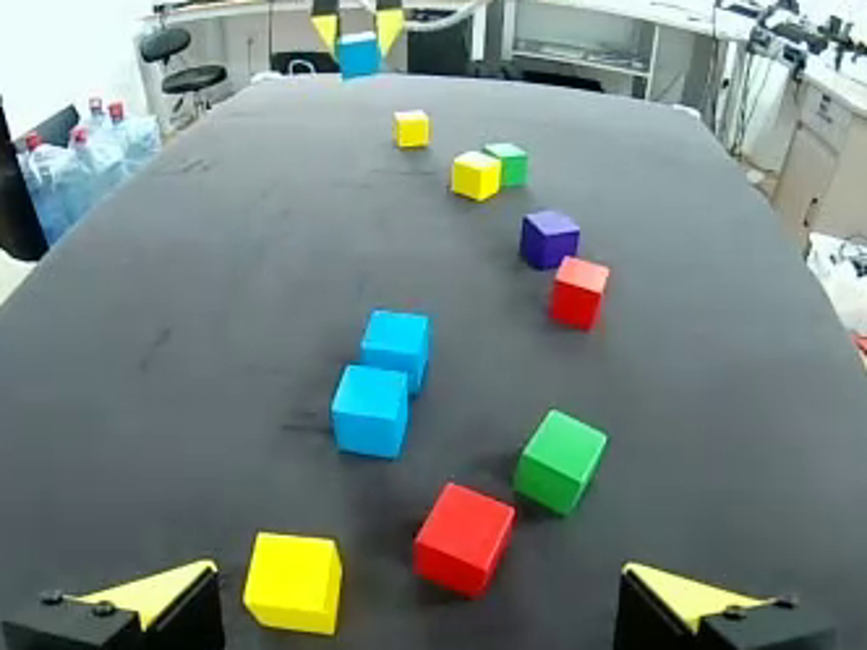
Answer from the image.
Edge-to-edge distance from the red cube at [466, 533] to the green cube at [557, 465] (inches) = 1.0
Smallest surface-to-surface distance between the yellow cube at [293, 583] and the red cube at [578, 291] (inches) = 8.0
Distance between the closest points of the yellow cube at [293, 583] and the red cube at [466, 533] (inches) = 1.1
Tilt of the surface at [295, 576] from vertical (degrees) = 89
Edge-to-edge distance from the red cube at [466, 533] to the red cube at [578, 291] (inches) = 6.1
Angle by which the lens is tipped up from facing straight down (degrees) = 50
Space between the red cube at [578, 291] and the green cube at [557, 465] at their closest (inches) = 4.0
